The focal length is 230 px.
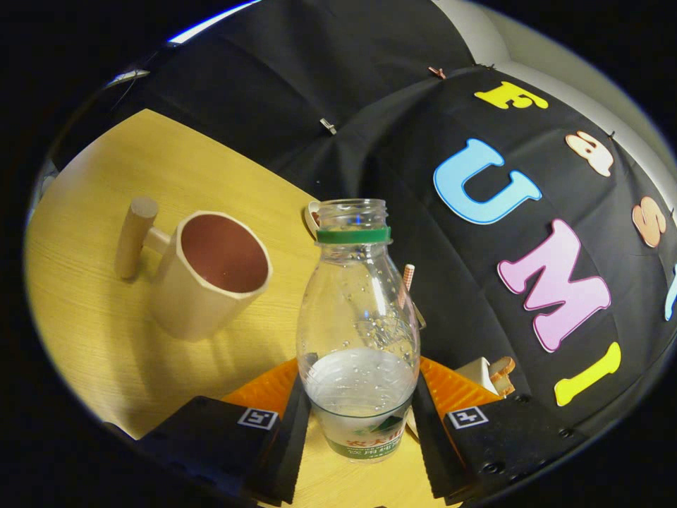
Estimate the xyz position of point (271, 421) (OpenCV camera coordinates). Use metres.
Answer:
(-0.028, 0.071, 0.062)

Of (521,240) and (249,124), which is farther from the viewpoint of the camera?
(249,124)

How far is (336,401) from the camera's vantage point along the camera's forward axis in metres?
0.087

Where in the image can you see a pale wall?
(542, 63)

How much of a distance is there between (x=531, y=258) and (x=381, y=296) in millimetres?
615

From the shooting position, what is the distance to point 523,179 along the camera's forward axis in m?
0.506

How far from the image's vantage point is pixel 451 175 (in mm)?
634

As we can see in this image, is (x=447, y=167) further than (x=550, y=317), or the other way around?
(x=447, y=167)

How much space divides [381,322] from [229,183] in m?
0.521

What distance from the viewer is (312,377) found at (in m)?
0.093

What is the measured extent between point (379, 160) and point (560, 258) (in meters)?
0.729

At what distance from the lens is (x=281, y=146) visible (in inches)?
37.39

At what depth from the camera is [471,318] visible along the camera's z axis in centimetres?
51.1

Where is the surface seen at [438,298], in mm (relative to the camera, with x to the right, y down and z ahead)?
(270, 139, 572)

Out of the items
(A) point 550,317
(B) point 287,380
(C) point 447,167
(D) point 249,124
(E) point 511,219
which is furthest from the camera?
(D) point 249,124

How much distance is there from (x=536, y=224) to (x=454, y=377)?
0.641 meters

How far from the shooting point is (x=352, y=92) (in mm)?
811

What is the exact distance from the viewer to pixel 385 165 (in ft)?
2.552
